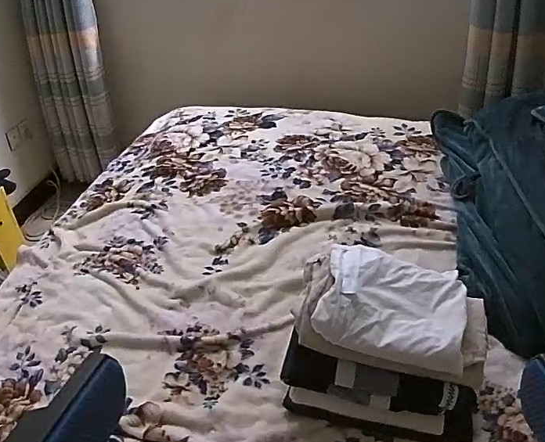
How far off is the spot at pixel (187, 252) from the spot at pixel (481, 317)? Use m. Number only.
0.678

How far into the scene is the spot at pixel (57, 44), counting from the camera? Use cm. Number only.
192.5

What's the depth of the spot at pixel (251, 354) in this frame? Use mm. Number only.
866

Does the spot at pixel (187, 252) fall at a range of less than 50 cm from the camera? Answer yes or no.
no

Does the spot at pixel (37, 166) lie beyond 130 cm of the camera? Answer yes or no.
yes

